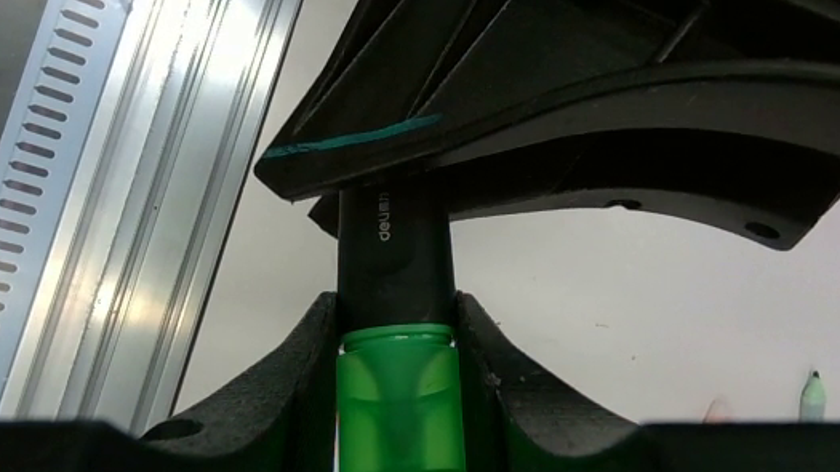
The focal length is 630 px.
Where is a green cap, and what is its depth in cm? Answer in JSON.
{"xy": [399, 391], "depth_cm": 12.3}
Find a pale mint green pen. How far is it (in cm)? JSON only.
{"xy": [815, 399], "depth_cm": 60.5}
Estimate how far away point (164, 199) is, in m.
0.368
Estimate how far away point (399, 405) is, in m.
0.122
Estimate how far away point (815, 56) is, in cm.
10.2
